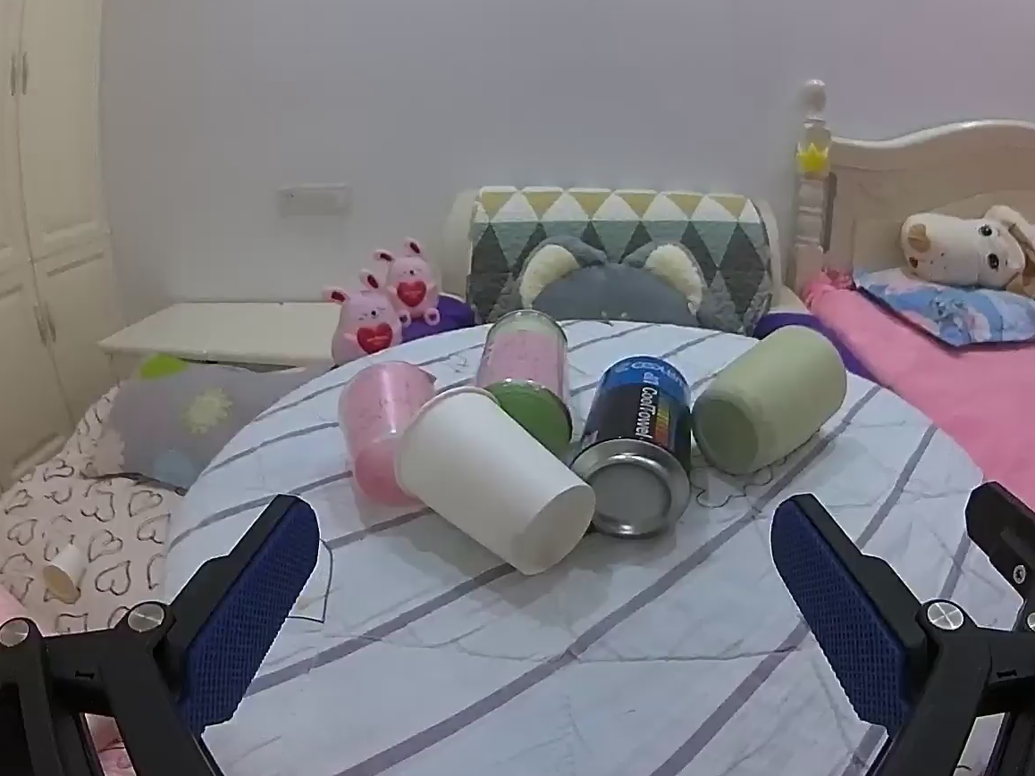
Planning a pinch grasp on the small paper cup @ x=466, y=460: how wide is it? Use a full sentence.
A grasp on the small paper cup @ x=466, y=460 requires a jaw opening of about 5.7 cm.

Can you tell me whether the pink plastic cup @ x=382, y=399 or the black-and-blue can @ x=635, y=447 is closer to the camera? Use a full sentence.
In the comparison between the pink plastic cup @ x=382, y=399 and the black-and-blue can @ x=635, y=447, the closer to the camera is the black-and-blue can.

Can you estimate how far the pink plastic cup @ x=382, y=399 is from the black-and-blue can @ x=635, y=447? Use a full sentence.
The actual distance between the black-and-blue can @ x=635, y=447 and the pink plastic cup @ x=382, y=399 is close to 14.3 cm.

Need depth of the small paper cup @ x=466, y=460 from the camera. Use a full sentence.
The camera is separated from the small paper cup @ x=466, y=460 by 25.6 cm.

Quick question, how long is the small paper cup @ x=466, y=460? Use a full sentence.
In the real world, the longest dimension of the small paper cup @ x=466, y=460 is about 10.1 cm.

